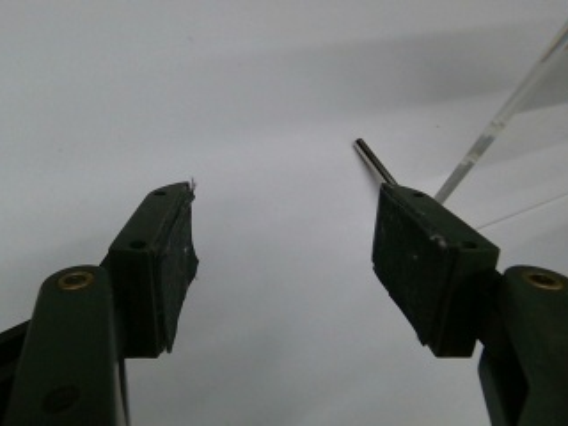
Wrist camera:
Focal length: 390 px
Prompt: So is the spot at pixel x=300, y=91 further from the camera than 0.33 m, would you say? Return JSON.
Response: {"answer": false}

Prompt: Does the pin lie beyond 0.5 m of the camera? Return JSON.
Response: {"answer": false}

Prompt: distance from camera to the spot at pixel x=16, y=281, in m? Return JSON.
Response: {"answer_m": 0.142}

